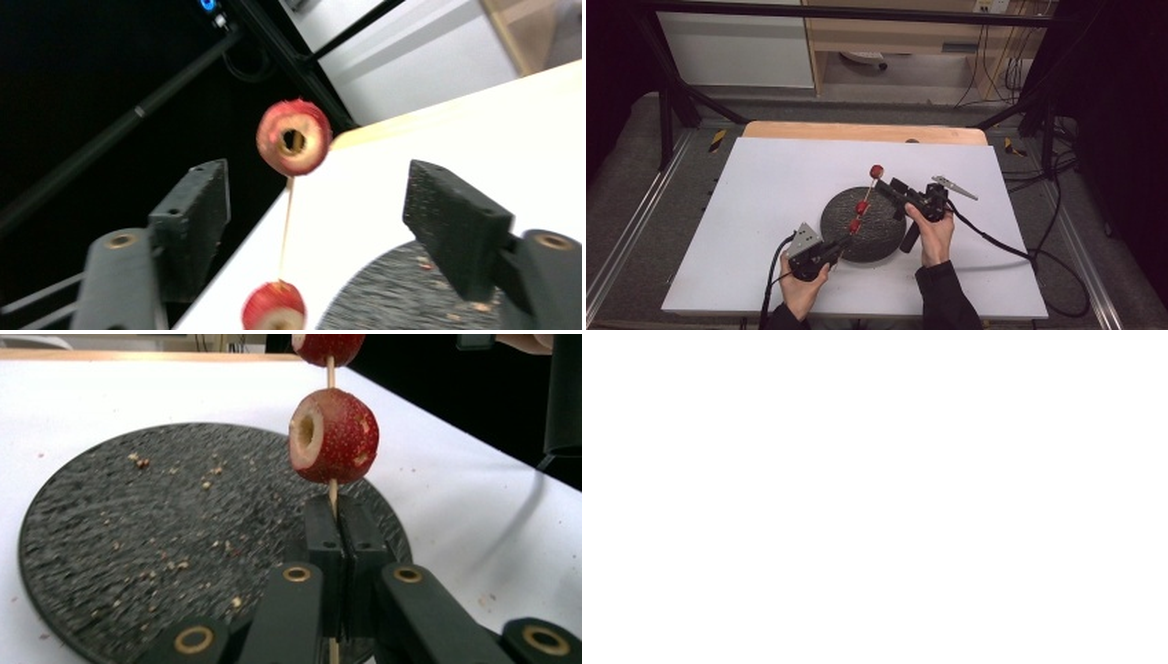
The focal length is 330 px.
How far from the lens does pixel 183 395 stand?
1.139 ft

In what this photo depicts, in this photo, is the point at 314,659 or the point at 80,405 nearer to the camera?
the point at 314,659

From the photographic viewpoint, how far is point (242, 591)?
0.540 feet

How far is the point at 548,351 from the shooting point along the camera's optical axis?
17.3 cm

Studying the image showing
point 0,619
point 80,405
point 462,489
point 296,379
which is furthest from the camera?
point 296,379

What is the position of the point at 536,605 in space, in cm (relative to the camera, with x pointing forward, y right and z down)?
(21.6, 16.8, 7.3)

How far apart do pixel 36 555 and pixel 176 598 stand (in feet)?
0.20

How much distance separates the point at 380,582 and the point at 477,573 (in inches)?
7.84

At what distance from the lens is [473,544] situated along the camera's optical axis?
257 mm

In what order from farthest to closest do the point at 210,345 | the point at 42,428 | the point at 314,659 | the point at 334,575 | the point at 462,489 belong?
1. the point at 210,345
2. the point at 462,489
3. the point at 42,428
4. the point at 334,575
5. the point at 314,659

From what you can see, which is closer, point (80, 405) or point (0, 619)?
point (0, 619)

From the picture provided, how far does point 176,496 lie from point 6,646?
0.349 feet

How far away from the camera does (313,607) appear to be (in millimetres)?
61

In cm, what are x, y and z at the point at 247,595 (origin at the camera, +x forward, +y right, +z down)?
(16.3, -2.2, 4.8)

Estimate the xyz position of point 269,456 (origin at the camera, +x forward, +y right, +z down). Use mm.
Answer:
(262, -17, -33)

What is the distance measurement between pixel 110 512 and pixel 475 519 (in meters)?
0.28

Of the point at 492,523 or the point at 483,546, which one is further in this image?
the point at 492,523

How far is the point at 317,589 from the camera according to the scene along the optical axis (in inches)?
2.63

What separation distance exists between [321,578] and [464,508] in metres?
0.27

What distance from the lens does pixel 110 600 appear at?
139 millimetres

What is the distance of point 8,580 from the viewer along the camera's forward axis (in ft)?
0.50

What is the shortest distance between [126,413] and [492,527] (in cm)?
34.0

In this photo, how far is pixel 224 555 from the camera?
7.11 inches
